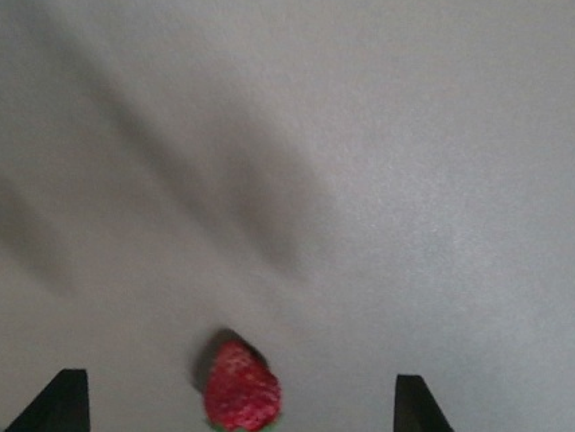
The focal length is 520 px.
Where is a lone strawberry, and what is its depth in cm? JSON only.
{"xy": [242, 389], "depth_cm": 19.2}
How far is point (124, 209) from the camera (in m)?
0.190
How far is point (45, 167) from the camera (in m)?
0.183
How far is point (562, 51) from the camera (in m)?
0.188
